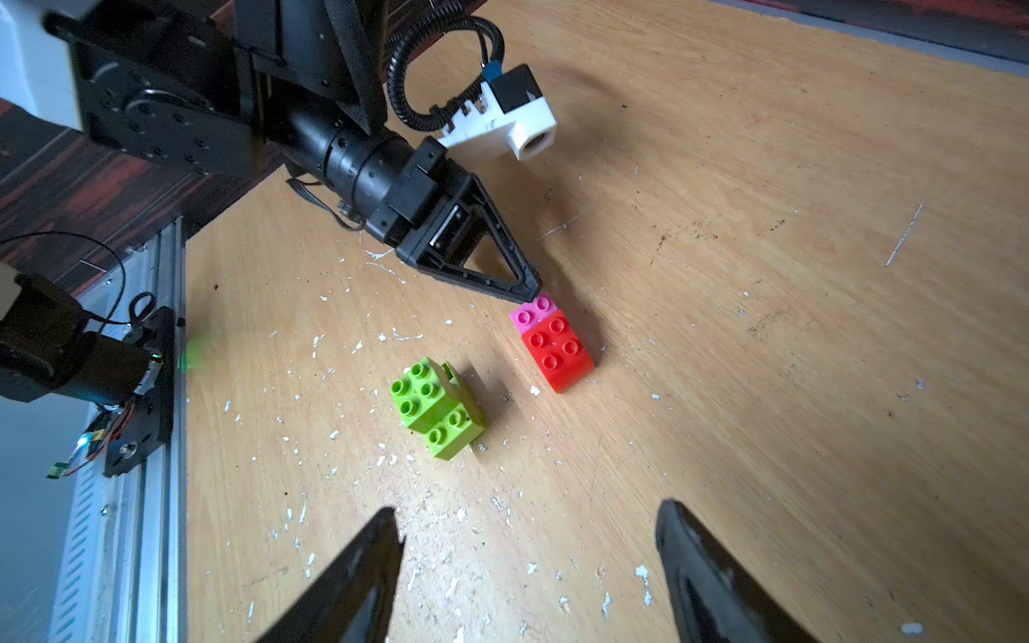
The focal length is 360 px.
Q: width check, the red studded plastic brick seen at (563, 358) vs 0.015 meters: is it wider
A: Yes.
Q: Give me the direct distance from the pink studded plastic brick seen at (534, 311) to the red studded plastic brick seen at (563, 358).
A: The real-world distance between the pink studded plastic brick seen at (534, 311) and the red studded plastic brick seen at (563, 358) is approximately 0.037 meters.
